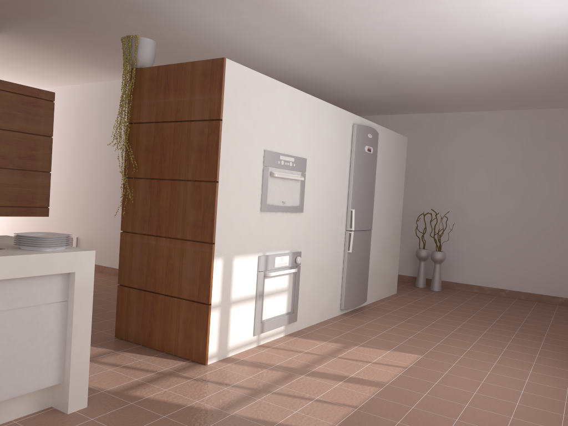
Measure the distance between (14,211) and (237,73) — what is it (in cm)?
262

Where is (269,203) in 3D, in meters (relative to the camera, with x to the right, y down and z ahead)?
(-0.11, -0.07, 3.70)

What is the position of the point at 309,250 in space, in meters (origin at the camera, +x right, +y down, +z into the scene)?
(0.22, 0.33, 4.28)

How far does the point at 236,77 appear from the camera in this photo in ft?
10.7

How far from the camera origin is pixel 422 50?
4312 millimetres

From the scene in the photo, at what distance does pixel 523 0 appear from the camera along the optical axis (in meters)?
3.19

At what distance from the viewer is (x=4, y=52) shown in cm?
531

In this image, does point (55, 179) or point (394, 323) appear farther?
point (55, 179)

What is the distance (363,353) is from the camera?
12.1 ft

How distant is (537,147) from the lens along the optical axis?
6.41 m

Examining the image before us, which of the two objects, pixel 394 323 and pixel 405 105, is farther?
pixel 405 105

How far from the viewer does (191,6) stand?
3656 mm

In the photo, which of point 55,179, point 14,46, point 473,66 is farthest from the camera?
point 55,179

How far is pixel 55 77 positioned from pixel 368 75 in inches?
158

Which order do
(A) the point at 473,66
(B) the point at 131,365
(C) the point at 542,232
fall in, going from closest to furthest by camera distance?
(B) the point at 131,365 < (A) the point at 473,66 < (C) the point at 542,232

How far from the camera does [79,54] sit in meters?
5.18

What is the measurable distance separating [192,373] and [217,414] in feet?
1.96

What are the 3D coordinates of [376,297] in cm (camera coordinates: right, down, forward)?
(108, 99, 574)

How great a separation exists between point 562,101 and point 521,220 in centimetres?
157

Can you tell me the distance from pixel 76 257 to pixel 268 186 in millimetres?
1609

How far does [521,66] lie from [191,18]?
304 centimetres

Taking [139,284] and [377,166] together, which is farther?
[377,166]

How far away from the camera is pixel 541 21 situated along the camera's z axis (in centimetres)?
351
